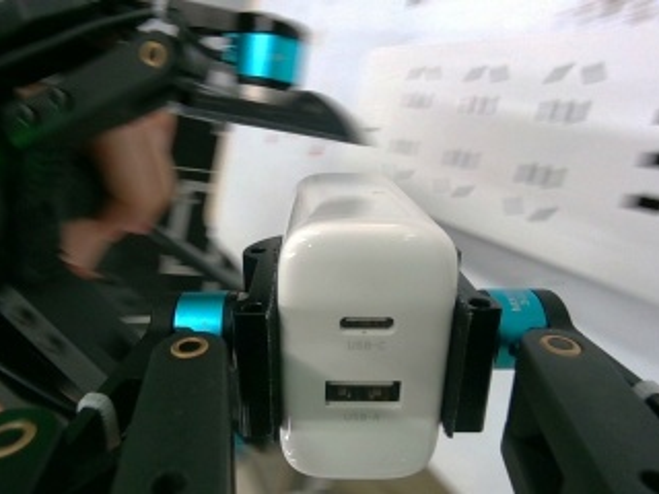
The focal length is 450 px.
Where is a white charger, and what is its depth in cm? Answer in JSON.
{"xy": [365, 340], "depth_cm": 8.0}
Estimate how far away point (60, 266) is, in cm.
14.1
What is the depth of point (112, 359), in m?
0.131
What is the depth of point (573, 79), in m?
0.167
